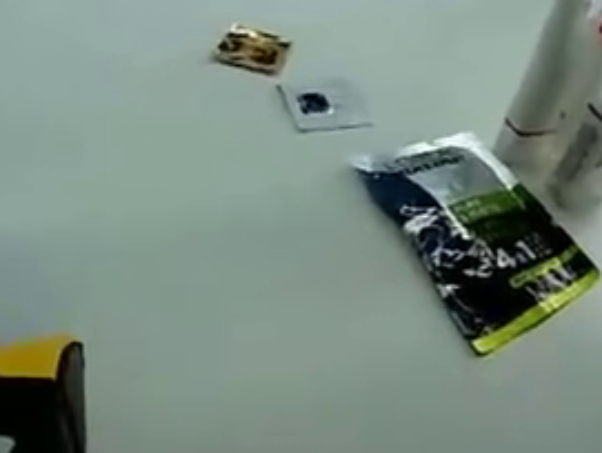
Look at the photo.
The z-distance from the camera to the point at column 118, row 336 is 222 mm.
Along the camera's viewing axis, the point at column 447, row 385 is 224 mm out.
Straight-line distance, the point at column 560, row 141 to the point at column 301, row 305: 255 mm.
